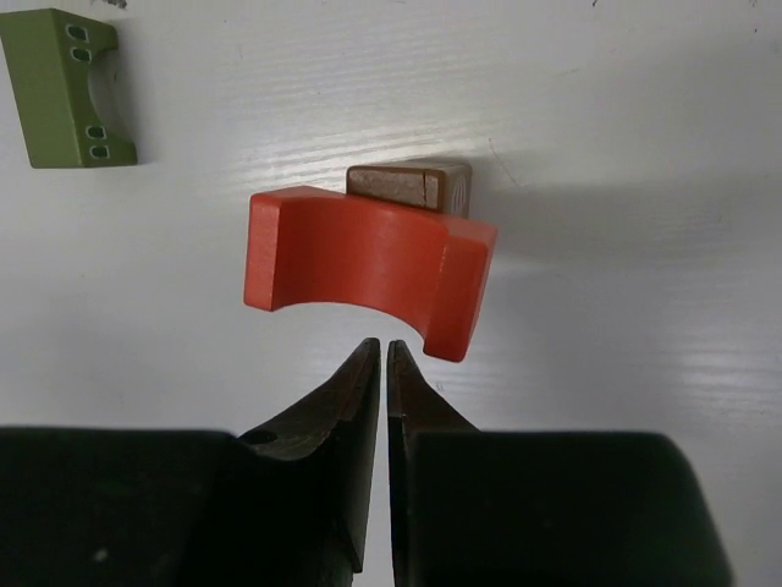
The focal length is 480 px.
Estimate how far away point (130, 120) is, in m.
0.220
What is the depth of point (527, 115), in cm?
17.6
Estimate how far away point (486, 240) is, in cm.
10.9
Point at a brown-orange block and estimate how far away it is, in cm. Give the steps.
Pixel: (321, 245)
Opposite edges: (249, 240), (482, 295)
Apparent span = sqrt((482 - 249)^2 + (295 - 240)^2) = 239 px
Real span: about 5.8 cm
Distance = focal length * real span / apparent span = 480 * 5.8 / 239 = 11.6 cm
